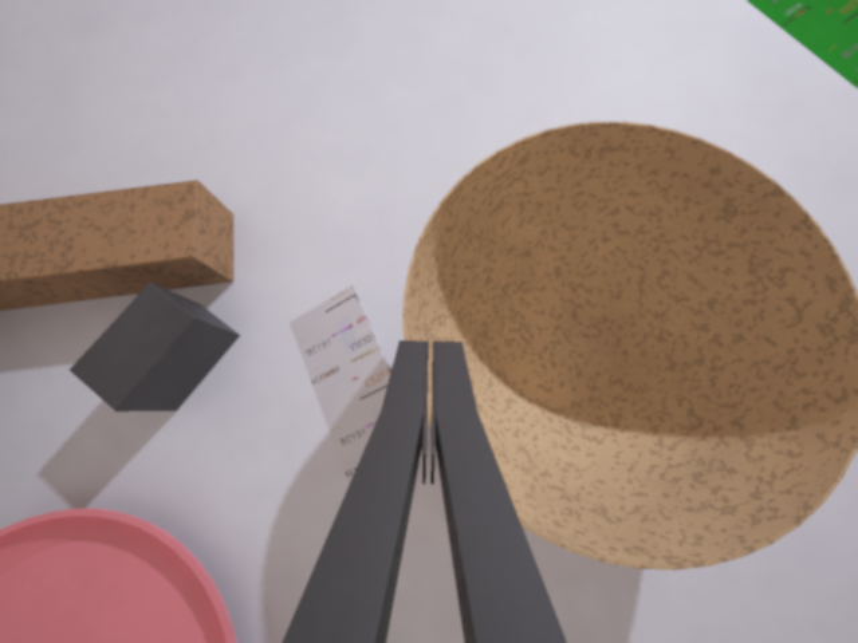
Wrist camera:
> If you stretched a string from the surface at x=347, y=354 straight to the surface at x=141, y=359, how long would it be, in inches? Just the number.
4.1
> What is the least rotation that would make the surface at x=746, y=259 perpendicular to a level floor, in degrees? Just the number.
19
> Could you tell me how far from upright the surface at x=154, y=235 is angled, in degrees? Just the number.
90
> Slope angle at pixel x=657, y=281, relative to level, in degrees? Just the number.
50
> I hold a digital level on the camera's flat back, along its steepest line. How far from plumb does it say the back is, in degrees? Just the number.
76
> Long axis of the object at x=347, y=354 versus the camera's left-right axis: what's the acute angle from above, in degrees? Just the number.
66
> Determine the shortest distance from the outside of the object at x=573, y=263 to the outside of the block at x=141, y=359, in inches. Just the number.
4.6
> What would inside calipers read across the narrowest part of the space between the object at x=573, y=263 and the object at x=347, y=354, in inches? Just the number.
1.4
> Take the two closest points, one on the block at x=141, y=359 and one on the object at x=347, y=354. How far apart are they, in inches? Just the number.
1.2
